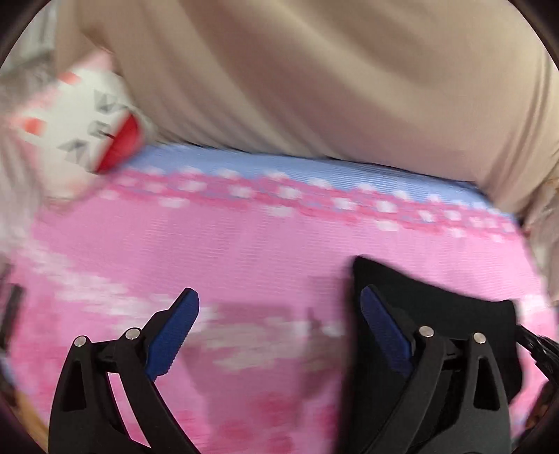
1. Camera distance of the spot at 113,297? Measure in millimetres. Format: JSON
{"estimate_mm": 220}
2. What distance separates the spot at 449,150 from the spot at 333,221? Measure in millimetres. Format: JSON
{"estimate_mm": 324}
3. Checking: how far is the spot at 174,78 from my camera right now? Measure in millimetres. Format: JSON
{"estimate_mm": 337}
